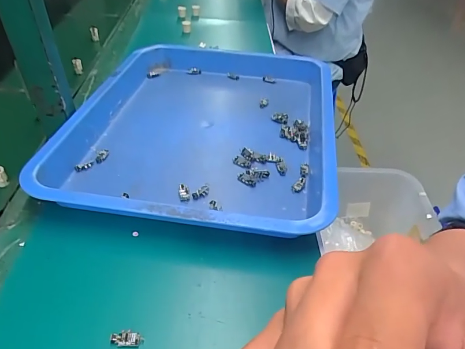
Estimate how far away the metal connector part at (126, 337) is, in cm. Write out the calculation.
Endpoints: (109, 339), (143, 339)
Physical span: about 2.8 cm
Span in pixels = 143 - 109 = 34 px
Focal length: about 360 px
Depth = focal length * physical span / span in pixels = 360 * 2.8 / 34 = 29.6 cm
